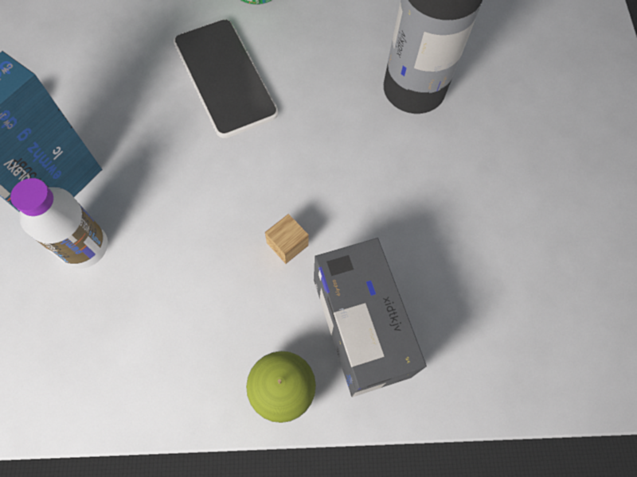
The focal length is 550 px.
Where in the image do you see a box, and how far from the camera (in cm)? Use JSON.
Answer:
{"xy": [37, 136], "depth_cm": 50.3}

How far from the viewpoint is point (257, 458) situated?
54.58 inches

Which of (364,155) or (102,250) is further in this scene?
(364,155)

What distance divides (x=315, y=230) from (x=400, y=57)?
20.3 cm

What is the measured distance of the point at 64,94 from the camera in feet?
2.129

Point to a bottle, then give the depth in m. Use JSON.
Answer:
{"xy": [59, 223], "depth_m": 0.489}

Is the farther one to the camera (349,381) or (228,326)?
(228,326)

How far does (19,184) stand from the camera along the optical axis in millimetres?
469

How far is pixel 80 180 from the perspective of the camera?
0.591 metres

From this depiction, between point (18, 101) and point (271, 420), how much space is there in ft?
1.135

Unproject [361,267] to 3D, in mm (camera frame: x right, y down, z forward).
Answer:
(38, 26, 498)

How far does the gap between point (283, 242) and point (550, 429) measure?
1.025ft

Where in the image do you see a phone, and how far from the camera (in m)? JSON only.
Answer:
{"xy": [225, 78], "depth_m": 0.653}

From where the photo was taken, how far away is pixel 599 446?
1.415 meters

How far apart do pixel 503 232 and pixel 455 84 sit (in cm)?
19.6

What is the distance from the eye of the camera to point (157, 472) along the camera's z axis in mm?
1369

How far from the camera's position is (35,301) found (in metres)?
0.557

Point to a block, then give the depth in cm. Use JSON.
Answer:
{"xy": [287, 238], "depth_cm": 55.4}

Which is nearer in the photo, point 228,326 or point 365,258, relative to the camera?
point 365,258

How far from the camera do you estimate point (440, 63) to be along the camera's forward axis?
0.568m

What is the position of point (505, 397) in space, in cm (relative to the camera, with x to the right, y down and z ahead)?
(18.0, 15.4, 53.3)
